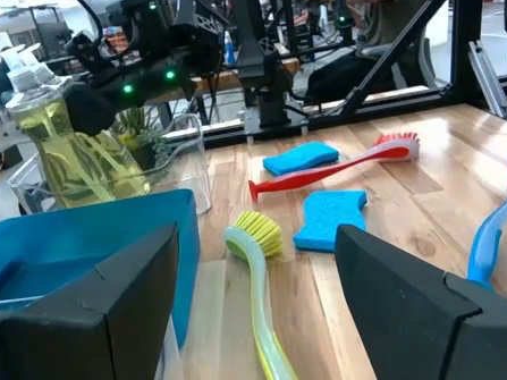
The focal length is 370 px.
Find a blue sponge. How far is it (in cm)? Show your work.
Position in the image: (332, 208)
Edge pixels: (305, 221), (364, 221)
Apparent size = 364 - 305 = 59 px
Physical size ≈ 6.4 cm
Depth = focal length * physical size / apparent size = 370 * 6.4 / 59 = 40.1 cm
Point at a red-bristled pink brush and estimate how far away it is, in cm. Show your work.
Position in the image: (395, 148)
Edge pixels: (250, 186), (418, 141)
Apparent size = sqrt((418 - 250)^2 + (186 - 141)^2) = 174 px
Physical size ≈ 25.6 cm
Depth = focal length * physical size / apparent size = 370 * 25.6 / 174 = 54.4 cm
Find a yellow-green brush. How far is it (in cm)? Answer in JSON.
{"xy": [252, 237], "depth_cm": 38.1}
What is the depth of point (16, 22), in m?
4.06
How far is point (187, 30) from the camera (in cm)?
48.9
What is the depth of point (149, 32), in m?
0.46
